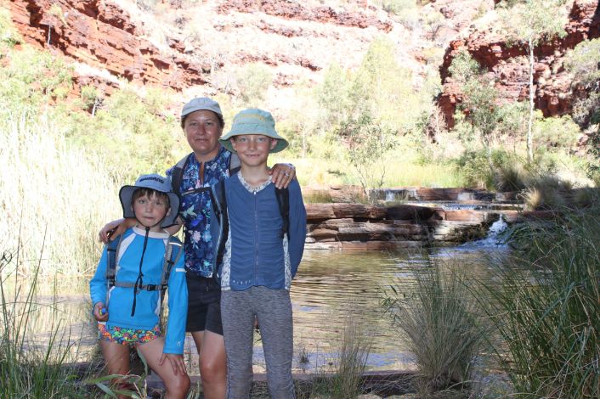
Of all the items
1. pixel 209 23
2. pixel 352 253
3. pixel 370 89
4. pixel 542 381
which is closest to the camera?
pixel 542 381

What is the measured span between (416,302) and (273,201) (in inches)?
55.4

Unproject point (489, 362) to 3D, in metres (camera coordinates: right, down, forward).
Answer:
(0.94, 0.81, 2.79)

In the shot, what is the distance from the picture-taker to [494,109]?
28.8 meters

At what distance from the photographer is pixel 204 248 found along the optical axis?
274 cm

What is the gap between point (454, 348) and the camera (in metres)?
2.96

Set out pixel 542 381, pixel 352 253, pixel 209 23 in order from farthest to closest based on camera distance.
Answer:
pixel 209 23 > pixel 352 253 > pixel 542 381

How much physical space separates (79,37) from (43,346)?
3579 centimetres

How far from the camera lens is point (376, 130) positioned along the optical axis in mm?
26484

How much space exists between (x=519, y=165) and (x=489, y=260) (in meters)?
17.5

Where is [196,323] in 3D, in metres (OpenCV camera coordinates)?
(-0.50, 0.60, 2.73)

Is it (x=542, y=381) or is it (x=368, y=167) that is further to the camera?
(x=368, y=167)

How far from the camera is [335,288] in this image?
6773 millimetres

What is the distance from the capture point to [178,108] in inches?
1721

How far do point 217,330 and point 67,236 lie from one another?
13.9 feet

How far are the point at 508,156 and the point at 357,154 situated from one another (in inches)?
289

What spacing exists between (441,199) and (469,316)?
53.2 feet

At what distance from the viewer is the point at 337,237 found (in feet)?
40.9

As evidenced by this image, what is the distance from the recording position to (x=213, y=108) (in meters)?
2.88

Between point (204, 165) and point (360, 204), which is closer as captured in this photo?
point (204, 165)

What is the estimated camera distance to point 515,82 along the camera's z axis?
3491 centimetres

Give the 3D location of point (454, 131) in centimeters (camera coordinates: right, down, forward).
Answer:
(909, -403, 3328)

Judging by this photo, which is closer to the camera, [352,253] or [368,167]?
[352,253]
